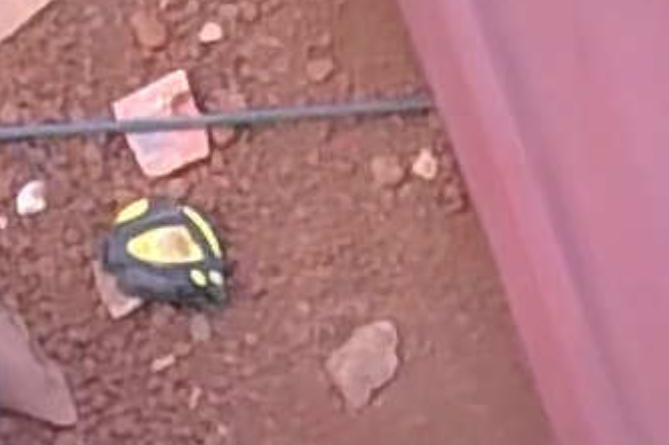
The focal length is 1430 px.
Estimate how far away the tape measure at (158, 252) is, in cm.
127.0
